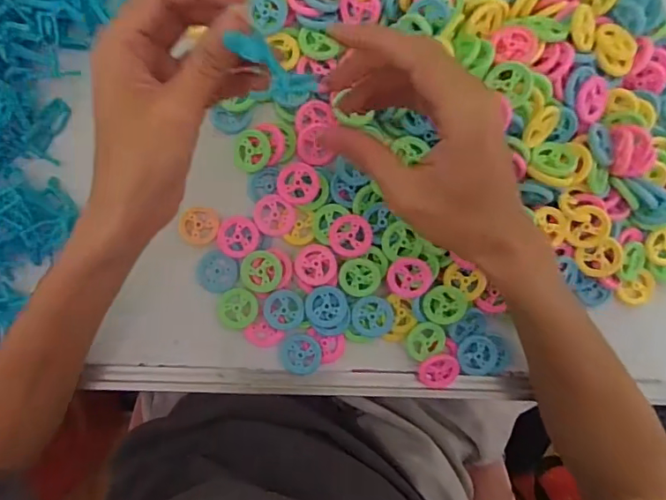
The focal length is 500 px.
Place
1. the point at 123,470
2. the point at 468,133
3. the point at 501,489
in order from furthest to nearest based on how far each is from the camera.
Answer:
the point at 501,489
the point at 123,470
the point at 468,133

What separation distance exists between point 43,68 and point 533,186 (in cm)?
34.7

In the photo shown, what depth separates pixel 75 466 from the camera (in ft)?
2.371

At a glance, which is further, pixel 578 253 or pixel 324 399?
pixel 324 399

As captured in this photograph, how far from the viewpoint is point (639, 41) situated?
37.3 centimetres

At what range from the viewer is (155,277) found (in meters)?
0.422

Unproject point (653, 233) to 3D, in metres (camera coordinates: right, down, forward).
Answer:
(0.236, -0.012, 0.394)

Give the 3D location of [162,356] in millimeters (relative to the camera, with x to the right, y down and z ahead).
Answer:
(-151, 95, 430)

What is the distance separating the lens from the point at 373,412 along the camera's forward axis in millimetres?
498

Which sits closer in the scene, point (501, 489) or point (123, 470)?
point (123, 470)

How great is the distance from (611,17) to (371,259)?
24.0cm

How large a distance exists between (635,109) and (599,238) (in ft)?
0.299

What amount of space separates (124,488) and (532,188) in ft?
1.468

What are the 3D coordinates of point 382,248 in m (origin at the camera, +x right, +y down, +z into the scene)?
(0.034, -0.001, 0.356)

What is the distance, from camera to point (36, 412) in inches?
11.28

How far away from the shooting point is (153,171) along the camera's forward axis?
0.239 meters

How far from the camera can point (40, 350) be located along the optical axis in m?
0.276

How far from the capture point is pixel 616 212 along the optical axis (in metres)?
0.381

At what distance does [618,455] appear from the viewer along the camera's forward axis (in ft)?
1.070

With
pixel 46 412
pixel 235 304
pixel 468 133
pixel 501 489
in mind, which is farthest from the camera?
pixel 501 489

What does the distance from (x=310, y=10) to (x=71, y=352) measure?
0.282m

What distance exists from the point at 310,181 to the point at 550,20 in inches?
7.55

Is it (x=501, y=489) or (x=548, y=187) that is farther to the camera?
(x=501, y=489)
